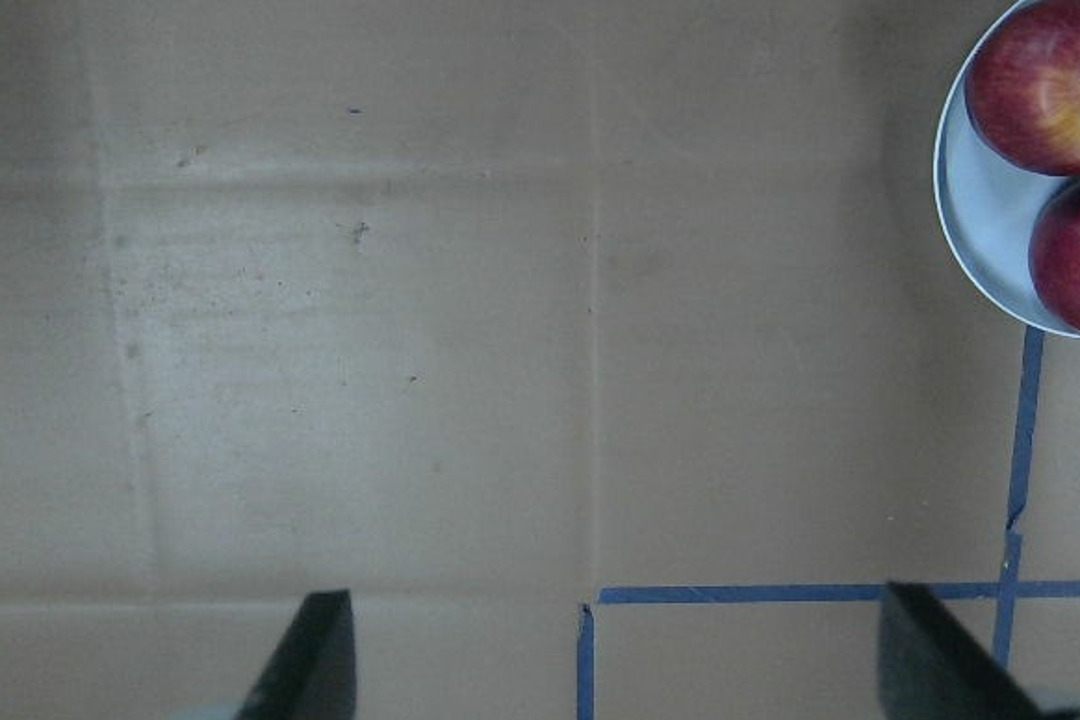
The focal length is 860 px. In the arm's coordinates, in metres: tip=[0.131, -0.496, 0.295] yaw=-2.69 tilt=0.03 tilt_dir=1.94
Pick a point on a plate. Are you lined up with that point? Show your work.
Plate: at (991, 199)
Where the gripper would land: (576, 333)
Gap right in the image ~ 0.209 m
Gap up in the image ~ 0.066 m
Image right, in the arm's axes = (cos(yaw), sin(yaw)) = (cos(-2.69), sin(-2.69)) = (-0.900, -0.436)
Image up, in the arm's axes = (-sin(yaw), cos(yaw)) = (0.436, -0.900)
Move = gap right * image right + gap up * image up = 0.209 * (-0.900, -0.436) + 0.066 * (0.436, -0.900) = (-0.159, -0.151) m
Target = tip + move = (0.131, -0.496) + (-0.159, -0.151) = (-0.028, -0.647) m
Distance to move = sqrt((-0.159)**2 + (-0.151)**2) = 0.219 m
Lined up (within 0.02 m)? 0.219 >= 0.02, so no
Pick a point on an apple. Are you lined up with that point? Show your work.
Apple: at (1053, 75)
Where the gripper would land: (576, 333)
Gap right in the image ~ 0.200 m
Gap up in the image ~ 0.120 m
Image right, in the arm's axes = (cos(yaw), sin(yaw)) = (cos(-2.69), sin(-2.69)) = (-0.900, -0.436)
Image up, in the arm's axes = (-sin(yaw), cos(yaw)) = (0.436, -0.900)
Move = gap right * image right + gap up * image up = 0.200 * (-0.900, -0.436) + 0.120 * (0.436, -0.900) = (-0.128, -0.195) m
Target = tip + move = (0.131, -0.496) + (-0.128, -0.195) = (0.003, -0.691) m
Distance to move = sqrt((-0.128)**2 + (-0.195)**2) = 0.233 m
Lined up (within 0.02 m)? 0.233 >= 0.02, so no
